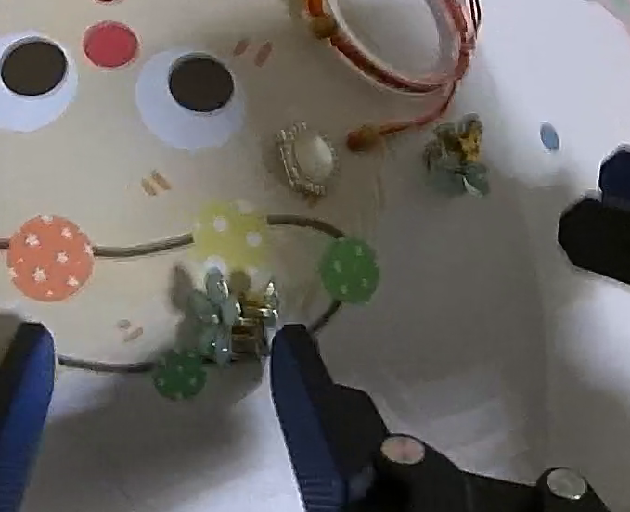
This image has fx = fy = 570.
<question>Checking: how far is the surface at (502, 333) from my camera right now?</question>
<answer>168 millimetres.</answer>
<question>I'd like to know the distance between the surface at (341, 167) and the surface at (468, 361).</question>
<answer>67 millimetres.</answer>
<question>Compare the surface at (163, 446) with the surface at (341, 167): which one is closer to the camera?</question>
<answer>The surface at (163, 446).</answer>
<question>Please tell me the depth of the surface at (301, 262) as seen from the camera.</question>
<answer>146 millimetres.</answer>
<question>Report the depth value at the surface at (225, 27).</question>
<answer>150 millimetres.</answer>
<question>Length of the straight line joining the surface at (278, 251) and the surface at (301, 262)?</question>
<answer>7 millimetres.</answer>
<question>Straight-line distance, the surface at (502, 333) to the surface at (163, 446)?</question>
<answer>103 millimetres.</answer>
<question>If I'm looking through this camera, how far away is the surface at (278, 251)?</question>
<answer>144 millimetres.</answer>
